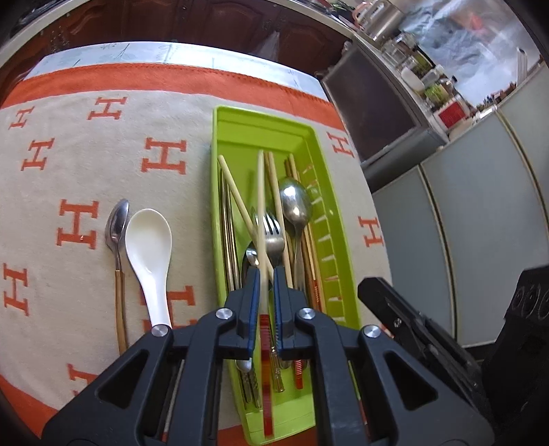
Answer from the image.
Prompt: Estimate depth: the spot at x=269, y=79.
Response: 12.7 in from the camera.

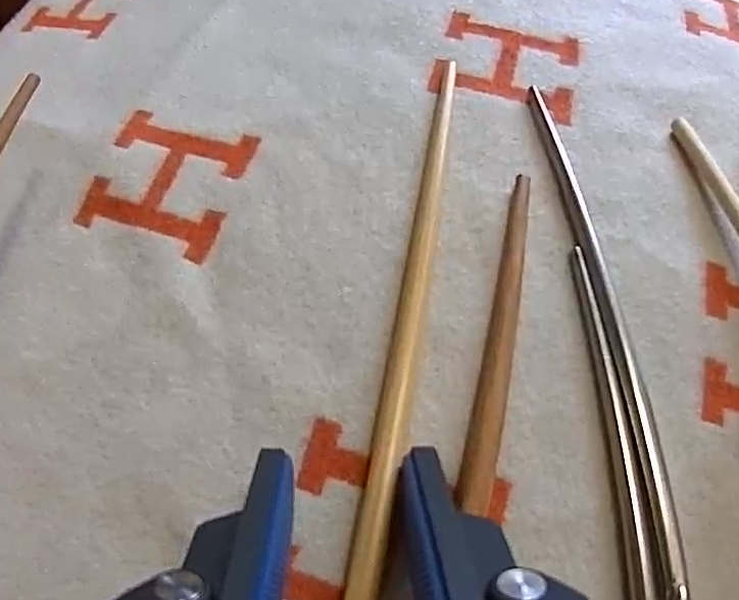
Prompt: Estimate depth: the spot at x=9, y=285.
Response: 6.2 in from the camera.

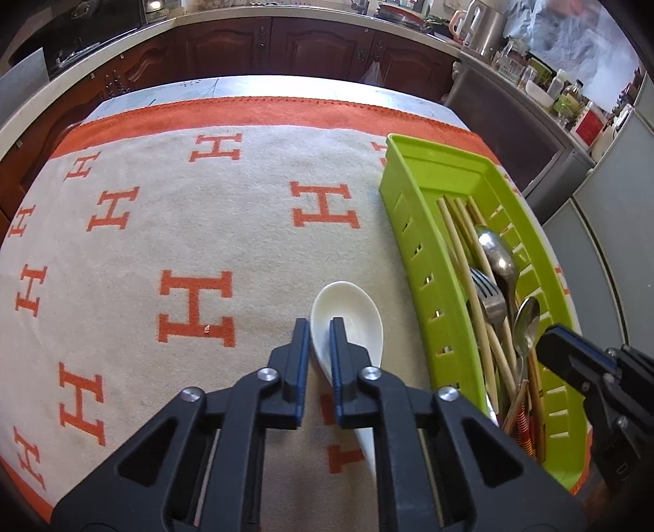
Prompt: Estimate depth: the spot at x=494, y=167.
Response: 7.2 in from the camera.

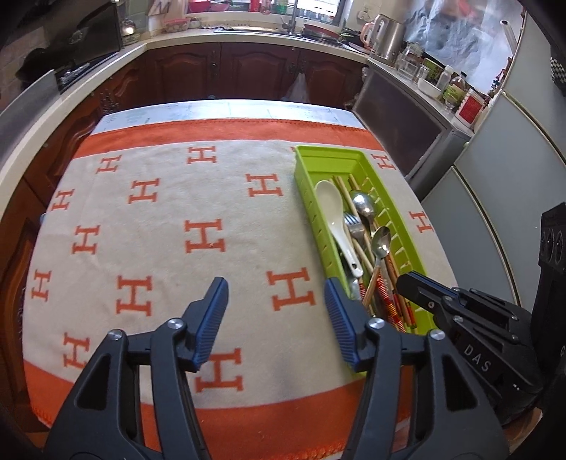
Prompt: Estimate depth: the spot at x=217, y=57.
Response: 29.4 in from the camera.

